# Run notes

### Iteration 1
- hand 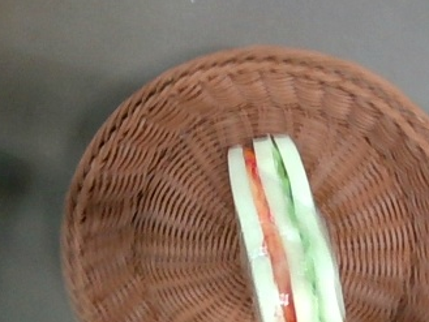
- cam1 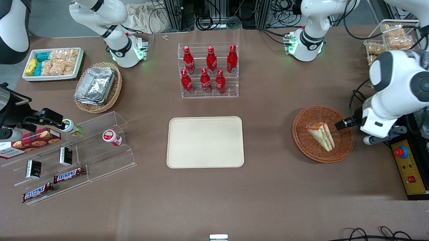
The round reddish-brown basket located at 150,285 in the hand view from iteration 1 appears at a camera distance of 40.5 centimetres.
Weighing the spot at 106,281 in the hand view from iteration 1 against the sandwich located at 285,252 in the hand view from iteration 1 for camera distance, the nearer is the sandwich located at 285,252 in the hand view from iteration 1.

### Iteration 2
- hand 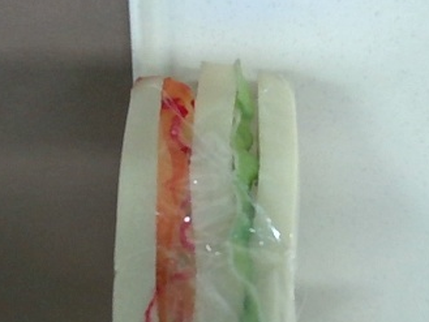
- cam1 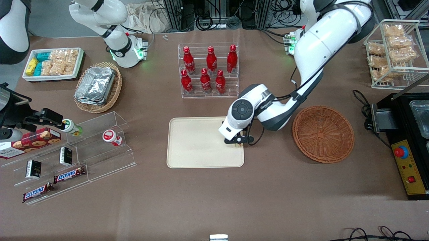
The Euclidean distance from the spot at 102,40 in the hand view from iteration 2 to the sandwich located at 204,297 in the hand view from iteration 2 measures 11.9 centimetres.
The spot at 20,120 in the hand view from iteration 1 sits 41.7 centimetres from the camera.
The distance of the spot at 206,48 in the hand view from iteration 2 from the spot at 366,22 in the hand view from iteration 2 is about 6.0 centimetres.
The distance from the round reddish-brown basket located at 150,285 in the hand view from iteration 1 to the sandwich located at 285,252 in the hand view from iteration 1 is 14.9 centimetres.
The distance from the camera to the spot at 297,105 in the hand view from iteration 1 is 35.5 centimetres.
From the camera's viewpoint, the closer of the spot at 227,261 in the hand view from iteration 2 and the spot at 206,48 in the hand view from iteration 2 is the spot at 227,261 in the hand view from iteration 2.
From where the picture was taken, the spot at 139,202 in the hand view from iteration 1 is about 39.5 centimetres away.
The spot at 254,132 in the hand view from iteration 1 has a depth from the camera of 37.2 centimetres.
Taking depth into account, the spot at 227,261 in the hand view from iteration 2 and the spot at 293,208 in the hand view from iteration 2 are 2.3 centimetres apart.
